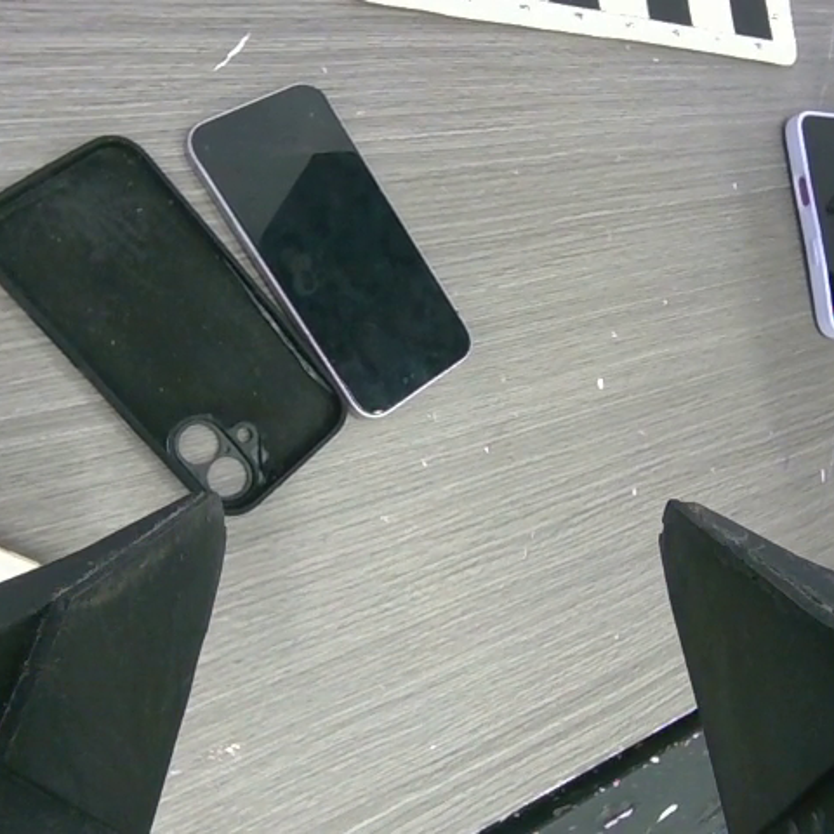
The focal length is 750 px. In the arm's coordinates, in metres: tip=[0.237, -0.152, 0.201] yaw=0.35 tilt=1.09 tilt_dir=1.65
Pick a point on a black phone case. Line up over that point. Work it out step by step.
Black phone case: at (92, 242)
Spot straight below the gripper: (239, 525)
Error right in the image: about -0.063 m
Error up in the image: about 0.110 m
Image right, in the arm's axes = (cos(yaw), sin(yaw)) = (cos(0.35), sin(0.35)) = (0.939, 0.343)
Image up, in the arm's axes = (-sin(yaw), cos(yaw)) = (-0.343, 0.939)
Move = error right * image right + error up * image up = -0.063 * (0.939, 0.343) + 0.110 * (-0.343, 0.939) = (-0.097, 0.082) m
New position = tip + move = (0.237, -0.152) + (-0.097, 0.082) = (0.140, -0.070) m
Distance to move = sqrt((-0.097)^2 + 0.082^2) = 0.127 m
Lined up already (within 0.02 m)? 0.127 >= 0.02, so no
